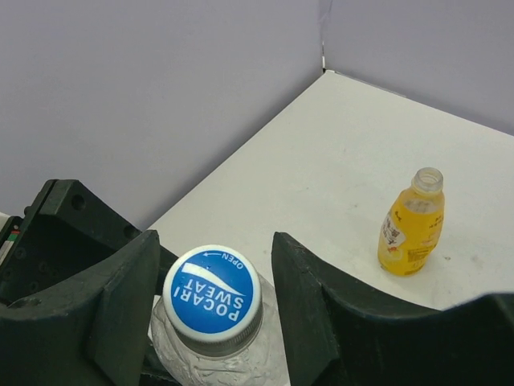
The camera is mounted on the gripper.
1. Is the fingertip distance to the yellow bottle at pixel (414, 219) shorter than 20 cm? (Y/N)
N
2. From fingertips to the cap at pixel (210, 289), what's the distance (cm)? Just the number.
4.1
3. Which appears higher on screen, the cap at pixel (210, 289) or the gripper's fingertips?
the gripper's fingertips
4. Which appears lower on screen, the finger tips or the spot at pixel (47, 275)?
the spot at pixel (47, 275)
